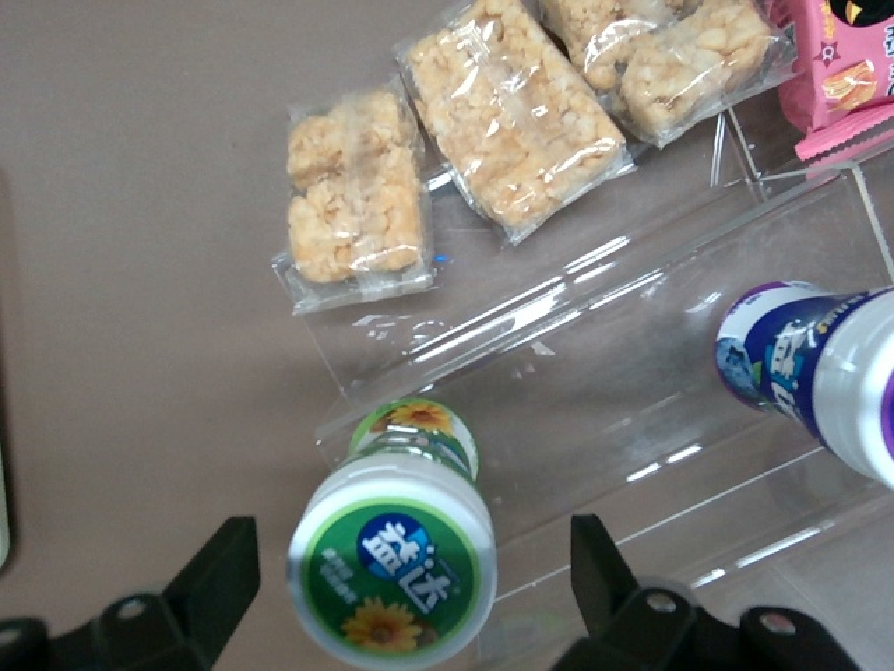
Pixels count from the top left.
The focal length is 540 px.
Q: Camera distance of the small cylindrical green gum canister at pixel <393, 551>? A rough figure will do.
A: 5 inches.
